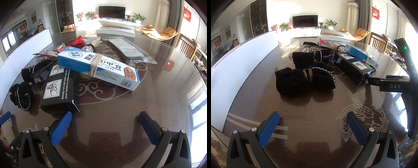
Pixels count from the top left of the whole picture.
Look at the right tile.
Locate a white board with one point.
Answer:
(240, 61)

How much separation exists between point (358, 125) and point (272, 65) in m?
0.263

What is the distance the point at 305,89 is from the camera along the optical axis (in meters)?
0.133

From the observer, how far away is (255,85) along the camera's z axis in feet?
0.535

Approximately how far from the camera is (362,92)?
0.147 metres

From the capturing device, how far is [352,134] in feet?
0.307

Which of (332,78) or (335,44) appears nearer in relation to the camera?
(332,78)

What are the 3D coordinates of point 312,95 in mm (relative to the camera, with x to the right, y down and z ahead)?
(0, 11, 143)

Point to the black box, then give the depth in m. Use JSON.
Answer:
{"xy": [354, 67], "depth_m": 0.151}

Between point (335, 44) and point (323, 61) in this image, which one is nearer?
point (323, 61)

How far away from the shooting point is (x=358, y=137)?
6.4 centimetres

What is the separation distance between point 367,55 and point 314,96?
7.78 inches

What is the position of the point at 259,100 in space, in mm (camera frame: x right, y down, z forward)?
(-106, 22, 134)

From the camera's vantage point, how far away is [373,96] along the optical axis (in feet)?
0.451

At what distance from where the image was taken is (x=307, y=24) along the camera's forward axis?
215.8 cm

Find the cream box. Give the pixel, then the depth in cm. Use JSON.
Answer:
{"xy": [361, 54], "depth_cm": 17.8}

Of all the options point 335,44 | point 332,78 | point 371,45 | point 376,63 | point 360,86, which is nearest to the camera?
point 332,78

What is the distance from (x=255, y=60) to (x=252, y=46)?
0.183 ft

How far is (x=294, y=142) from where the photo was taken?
8.9 centimetres

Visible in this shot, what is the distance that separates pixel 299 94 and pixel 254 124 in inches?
4.04
